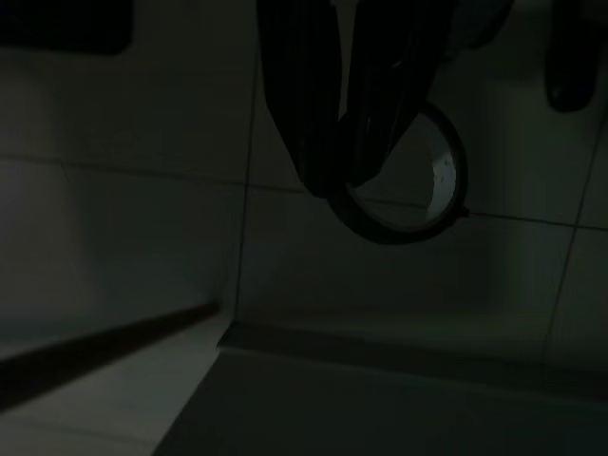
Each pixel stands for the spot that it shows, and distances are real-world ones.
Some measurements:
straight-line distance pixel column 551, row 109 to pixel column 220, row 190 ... 0.59 m
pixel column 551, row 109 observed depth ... 0.62 m
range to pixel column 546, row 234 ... 0.65 m
